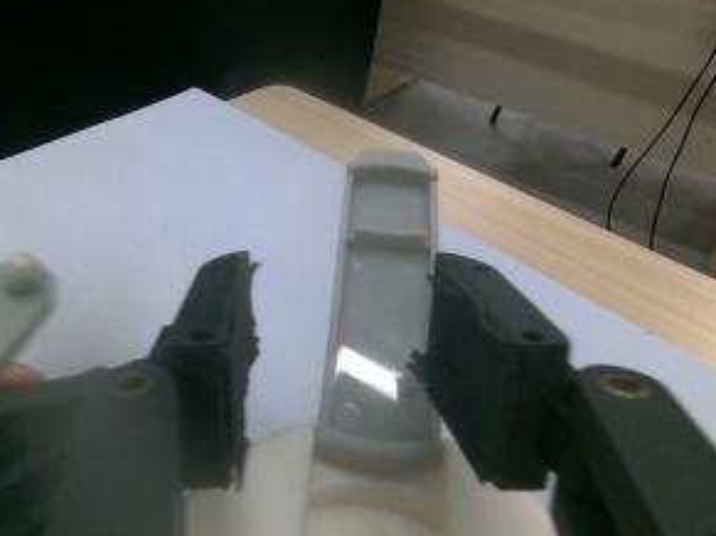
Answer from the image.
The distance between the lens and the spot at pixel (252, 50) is 0.95 metres.
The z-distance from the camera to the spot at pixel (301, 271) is 0.31 metres.
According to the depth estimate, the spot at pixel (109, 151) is 0.38 metres from the camera.
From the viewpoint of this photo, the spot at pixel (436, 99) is 2.05 metres away.
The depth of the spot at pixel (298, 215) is 0.35 metres.
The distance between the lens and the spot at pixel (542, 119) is 1.40 metres.
